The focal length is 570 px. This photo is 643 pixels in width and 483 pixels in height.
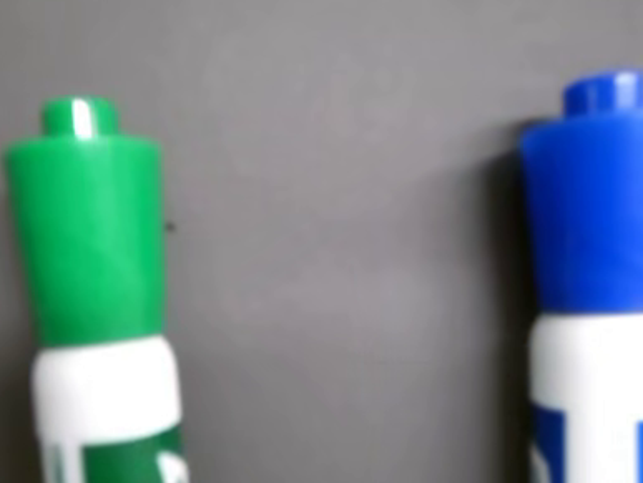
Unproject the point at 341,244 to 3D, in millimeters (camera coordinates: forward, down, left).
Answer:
(83, 0, -3)

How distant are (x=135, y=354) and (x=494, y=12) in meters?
0.07

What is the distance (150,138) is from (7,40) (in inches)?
0.90

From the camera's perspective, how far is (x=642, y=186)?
0.07 m

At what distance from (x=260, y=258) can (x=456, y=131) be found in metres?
0.03

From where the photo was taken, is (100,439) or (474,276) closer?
(100,439)

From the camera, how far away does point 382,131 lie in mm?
84

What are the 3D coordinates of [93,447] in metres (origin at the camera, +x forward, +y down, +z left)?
(0.059, 0.023, 0.025)

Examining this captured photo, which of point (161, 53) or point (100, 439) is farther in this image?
point (161, 53)

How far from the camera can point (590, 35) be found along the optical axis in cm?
9.0

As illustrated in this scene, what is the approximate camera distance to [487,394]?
85 millimetres

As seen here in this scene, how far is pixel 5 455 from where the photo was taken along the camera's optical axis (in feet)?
0.24

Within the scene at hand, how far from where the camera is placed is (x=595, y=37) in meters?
0.09

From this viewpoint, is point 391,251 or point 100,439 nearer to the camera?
point 100,439

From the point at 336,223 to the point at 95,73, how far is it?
0.04 metres

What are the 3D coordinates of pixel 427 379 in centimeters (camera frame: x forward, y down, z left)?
(8.4, 2.0, -1.5)

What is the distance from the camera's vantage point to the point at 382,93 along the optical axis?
8.4cm

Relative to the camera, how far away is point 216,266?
0.262ft

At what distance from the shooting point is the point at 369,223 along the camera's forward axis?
0.274 ft

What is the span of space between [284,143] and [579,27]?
44 millimetres

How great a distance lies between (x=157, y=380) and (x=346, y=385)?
0.098ft
